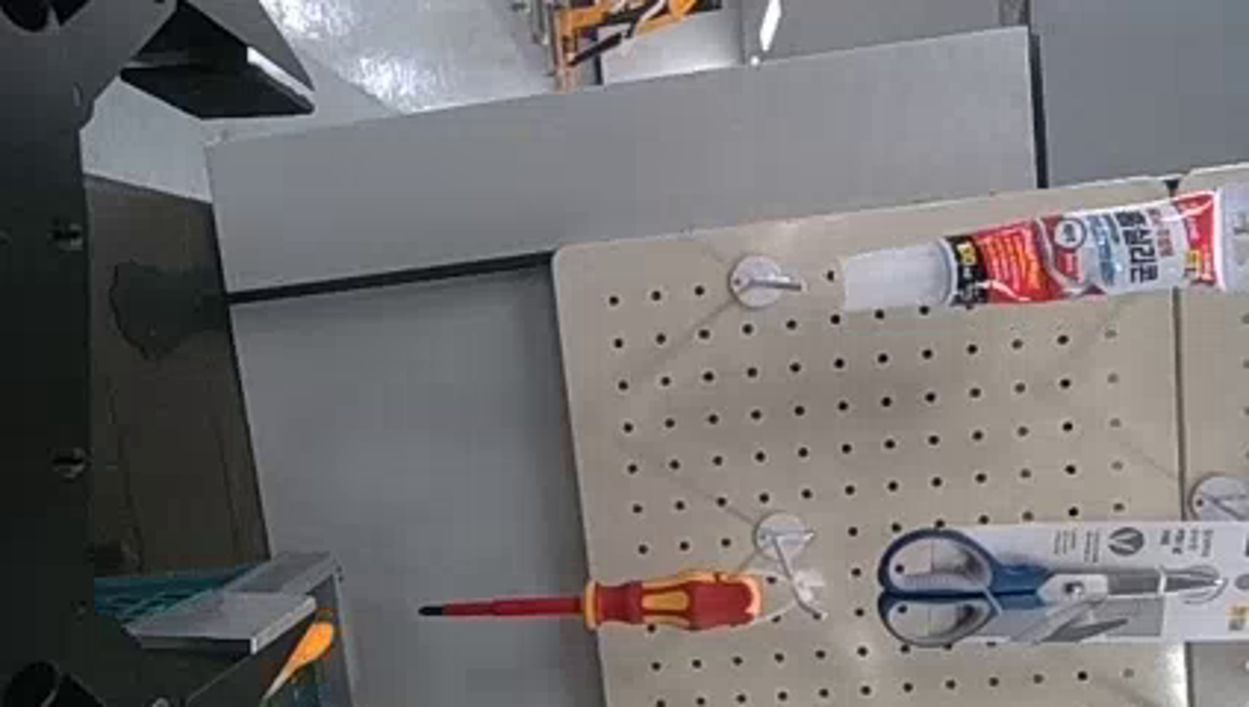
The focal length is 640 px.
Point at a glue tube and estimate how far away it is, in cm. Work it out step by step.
Position in the image: (1167, 243)
Edges: (1044, 216), (1048, 299)
Span in pixels = √((1048 − 1044)² + (299 − 216)²) = 83 px
Real span ≈ 4.2 cm
Depth = focal length × real span / span in pixels = 640 × 4.2 / 83 = 32.4 cm
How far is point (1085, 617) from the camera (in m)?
0.348
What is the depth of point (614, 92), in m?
0.446
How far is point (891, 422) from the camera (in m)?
0.425
